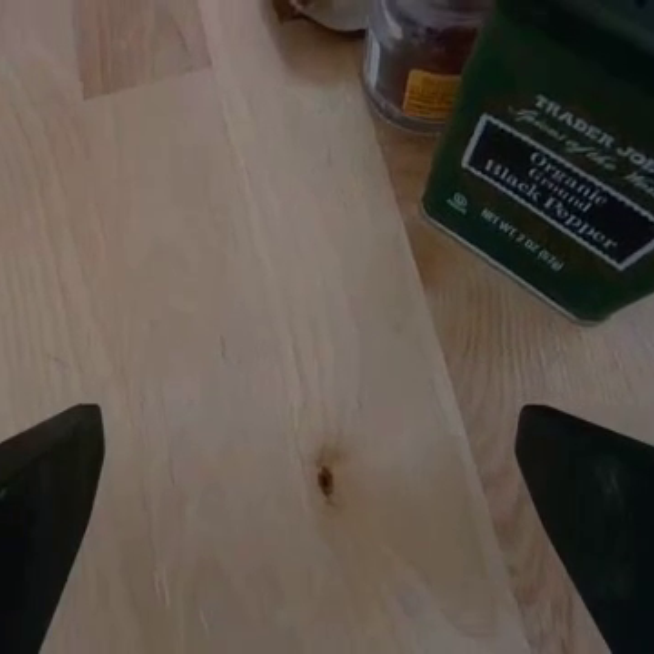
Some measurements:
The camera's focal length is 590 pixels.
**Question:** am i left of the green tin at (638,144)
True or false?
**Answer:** True.

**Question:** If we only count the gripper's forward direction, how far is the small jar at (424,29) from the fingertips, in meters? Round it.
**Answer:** Around 0.06 meters.

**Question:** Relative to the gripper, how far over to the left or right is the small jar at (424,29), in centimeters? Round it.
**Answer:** Right 3 centimeters.

